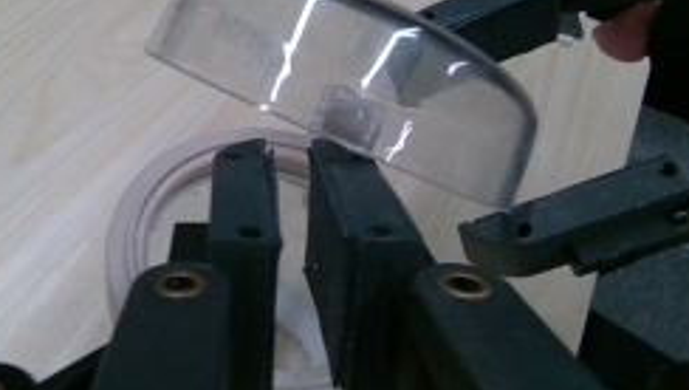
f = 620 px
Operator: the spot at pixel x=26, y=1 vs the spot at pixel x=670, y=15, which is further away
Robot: That's the spot at pixel x=26, y=1.
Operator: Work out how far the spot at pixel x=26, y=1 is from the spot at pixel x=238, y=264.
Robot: Somewhere around 30.3 centimetres.
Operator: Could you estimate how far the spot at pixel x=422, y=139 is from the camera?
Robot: I'd estimate 10.3 centimetres.
